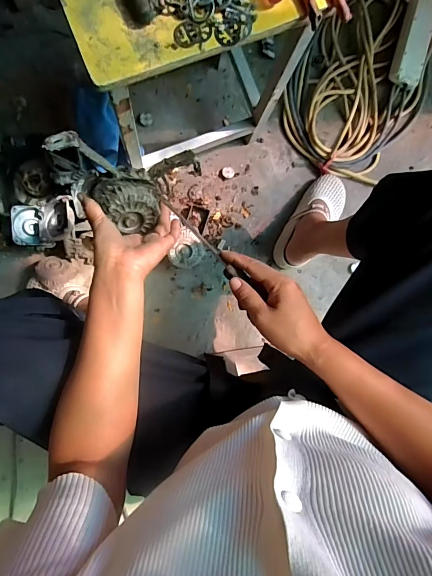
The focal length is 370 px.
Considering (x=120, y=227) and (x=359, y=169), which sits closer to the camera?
(x=120, y=227)

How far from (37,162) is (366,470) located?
0.861 meters

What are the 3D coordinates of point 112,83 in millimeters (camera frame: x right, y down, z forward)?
(-126, -248, 454)

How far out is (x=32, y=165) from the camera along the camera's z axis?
83.4 centimetres

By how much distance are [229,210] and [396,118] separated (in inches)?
18.58

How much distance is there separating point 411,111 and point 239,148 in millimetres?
440

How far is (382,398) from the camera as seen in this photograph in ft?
1.237

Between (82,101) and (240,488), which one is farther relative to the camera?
(82,101)

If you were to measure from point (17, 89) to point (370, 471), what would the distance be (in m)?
1.000

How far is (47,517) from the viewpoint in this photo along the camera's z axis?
10.87 inches

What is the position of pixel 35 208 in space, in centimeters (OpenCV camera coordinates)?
(-39.2, -17.2, 79.5)

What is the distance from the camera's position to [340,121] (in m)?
0.938

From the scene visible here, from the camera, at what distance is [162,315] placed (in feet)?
2.866

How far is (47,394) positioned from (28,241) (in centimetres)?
49.2

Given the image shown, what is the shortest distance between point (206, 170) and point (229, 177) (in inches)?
2.22

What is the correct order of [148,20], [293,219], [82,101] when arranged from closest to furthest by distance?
[148,20]
[82,101]
[293,219]

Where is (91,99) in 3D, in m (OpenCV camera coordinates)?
(-0.244, -0.369, 0.729)

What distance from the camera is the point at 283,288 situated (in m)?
0.410

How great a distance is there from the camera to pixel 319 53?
0.919 m

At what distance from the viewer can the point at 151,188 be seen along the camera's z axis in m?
0.480

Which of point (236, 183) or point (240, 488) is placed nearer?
point (240, 488)

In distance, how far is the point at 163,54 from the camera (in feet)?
1.511

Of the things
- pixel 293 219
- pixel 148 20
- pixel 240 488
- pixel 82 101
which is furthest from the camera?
pixel 293 219
